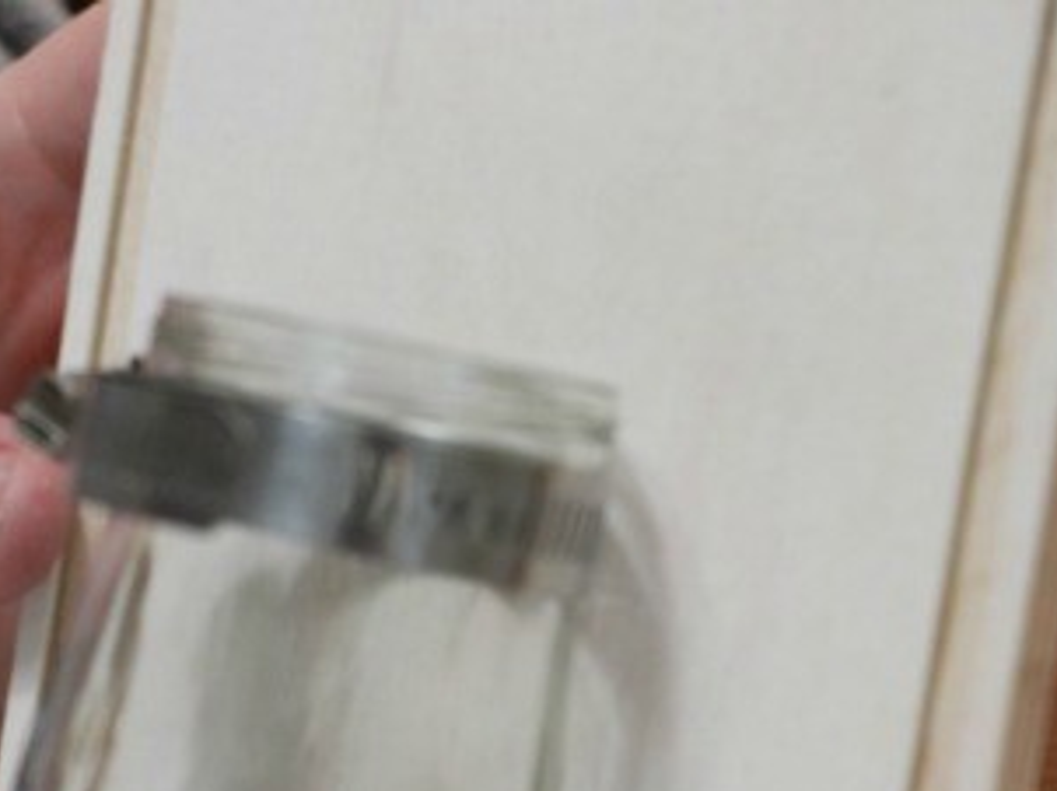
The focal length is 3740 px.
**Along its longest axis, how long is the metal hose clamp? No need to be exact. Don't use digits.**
Three inches.

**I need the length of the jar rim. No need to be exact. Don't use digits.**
Three inches.

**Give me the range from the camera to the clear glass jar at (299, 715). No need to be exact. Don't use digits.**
Twenty-three inches.

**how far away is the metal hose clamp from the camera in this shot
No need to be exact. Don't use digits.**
Twenty-one inches.

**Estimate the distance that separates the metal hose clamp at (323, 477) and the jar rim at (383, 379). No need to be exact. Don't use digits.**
One inch.

